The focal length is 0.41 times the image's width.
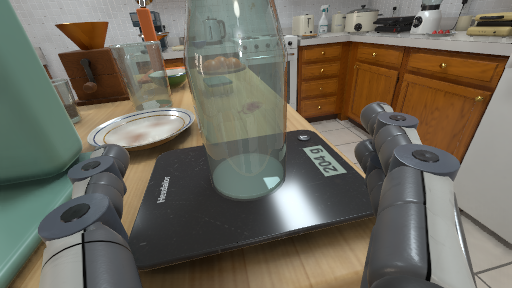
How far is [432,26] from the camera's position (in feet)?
4.92

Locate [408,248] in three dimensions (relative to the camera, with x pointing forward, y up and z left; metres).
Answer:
(0.044, -0.021, -0.030)

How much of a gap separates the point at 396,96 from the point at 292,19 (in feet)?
4.77

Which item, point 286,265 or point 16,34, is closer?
point 286,265

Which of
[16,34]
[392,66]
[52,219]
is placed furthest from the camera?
[392,66]

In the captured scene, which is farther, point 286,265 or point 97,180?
point 286,265

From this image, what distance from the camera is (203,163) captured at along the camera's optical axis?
26.3 centimetres

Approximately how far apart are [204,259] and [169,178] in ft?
0.34

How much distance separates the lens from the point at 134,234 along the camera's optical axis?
178 millimetres

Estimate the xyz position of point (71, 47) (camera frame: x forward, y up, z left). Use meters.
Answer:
(2.157, 0.948, 1.813)

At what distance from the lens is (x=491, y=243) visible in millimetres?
1092

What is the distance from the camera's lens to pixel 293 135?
311 millimetres

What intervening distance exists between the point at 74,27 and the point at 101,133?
0.34 m

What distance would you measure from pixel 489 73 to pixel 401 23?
2.958 feet

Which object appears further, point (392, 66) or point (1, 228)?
point (392, 66)

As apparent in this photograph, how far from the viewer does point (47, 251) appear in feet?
0.21

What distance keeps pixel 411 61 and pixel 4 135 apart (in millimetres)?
1892

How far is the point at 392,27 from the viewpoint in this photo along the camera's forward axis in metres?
1.82

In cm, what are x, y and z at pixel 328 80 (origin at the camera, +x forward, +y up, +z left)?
(221.8, 64.2, -73.3)

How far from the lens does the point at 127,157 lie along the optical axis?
0.403 feet

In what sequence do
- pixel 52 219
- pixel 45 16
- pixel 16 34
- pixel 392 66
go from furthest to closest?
pixel 45 16, pixel 392 66, pixel 16 34, pixel 52 219

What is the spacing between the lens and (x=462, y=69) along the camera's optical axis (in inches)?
46.80

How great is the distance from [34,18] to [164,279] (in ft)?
9.70
